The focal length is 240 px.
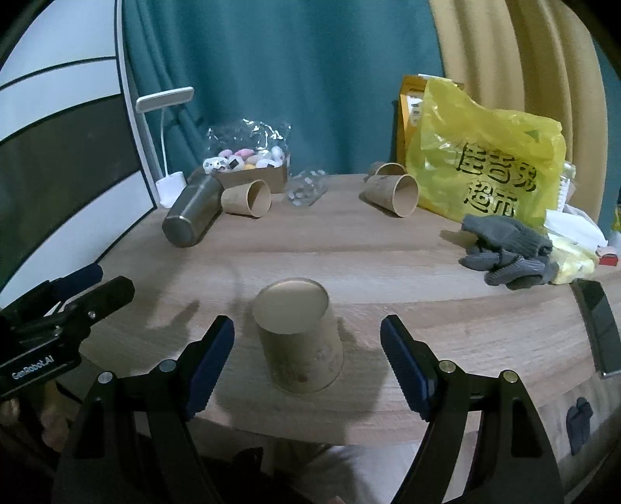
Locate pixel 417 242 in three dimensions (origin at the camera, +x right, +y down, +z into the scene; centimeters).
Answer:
(16.1, -1.5, 32.8)

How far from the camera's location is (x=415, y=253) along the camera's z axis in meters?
0.308

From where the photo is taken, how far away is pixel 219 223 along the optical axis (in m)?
0.449

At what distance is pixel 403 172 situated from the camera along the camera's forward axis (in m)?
0.438

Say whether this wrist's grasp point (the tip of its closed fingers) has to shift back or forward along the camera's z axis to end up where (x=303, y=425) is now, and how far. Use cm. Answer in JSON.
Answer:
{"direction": "forward", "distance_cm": 2.5}

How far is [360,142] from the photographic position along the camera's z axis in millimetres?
541

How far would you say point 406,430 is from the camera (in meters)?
0.136

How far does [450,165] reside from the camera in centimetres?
35.0

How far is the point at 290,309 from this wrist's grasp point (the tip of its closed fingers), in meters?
0.027

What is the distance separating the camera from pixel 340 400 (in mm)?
169

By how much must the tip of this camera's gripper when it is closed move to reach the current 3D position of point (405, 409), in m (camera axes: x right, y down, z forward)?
(0.078, 0.090, 0.022)

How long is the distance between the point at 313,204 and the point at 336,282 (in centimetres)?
22.7

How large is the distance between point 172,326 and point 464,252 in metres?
0.402

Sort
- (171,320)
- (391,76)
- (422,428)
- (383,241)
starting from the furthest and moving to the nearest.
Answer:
(391,76)
(383,241)
(171,320)
(422,428)

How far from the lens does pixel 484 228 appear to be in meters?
0.252

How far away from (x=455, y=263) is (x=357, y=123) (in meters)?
0.408

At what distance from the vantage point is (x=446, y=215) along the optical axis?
36.8 centimetres

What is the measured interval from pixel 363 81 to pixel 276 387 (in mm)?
592

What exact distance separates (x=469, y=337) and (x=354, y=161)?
1.684 feet

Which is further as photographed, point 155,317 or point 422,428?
point 155,317

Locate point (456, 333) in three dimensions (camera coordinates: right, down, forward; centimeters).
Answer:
(15.0, 8.1, 19.9)

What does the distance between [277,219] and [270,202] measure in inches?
3.47

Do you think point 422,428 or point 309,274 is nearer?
point 422,428

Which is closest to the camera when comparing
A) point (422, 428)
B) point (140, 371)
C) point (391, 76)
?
point (422, 428)

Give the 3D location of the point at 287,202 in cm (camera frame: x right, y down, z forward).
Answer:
(-4.4, -10.5, 49.1)

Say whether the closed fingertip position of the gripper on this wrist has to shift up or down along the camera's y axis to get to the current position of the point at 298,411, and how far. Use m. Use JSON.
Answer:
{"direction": "down", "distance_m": 0.093}

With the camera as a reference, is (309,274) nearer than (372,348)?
No
